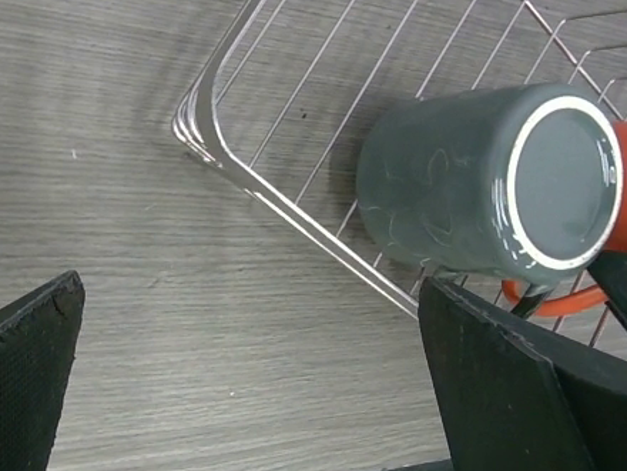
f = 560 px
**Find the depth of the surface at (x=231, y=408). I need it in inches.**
About 11.4 in.

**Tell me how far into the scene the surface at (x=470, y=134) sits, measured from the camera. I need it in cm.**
About 22.8 cm.

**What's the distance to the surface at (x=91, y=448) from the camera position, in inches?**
About 10.1 in.

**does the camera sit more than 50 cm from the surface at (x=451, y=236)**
No.

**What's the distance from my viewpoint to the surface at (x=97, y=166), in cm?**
About 24.7 cm.

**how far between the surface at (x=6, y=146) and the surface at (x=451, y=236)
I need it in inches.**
About 7.6 in.

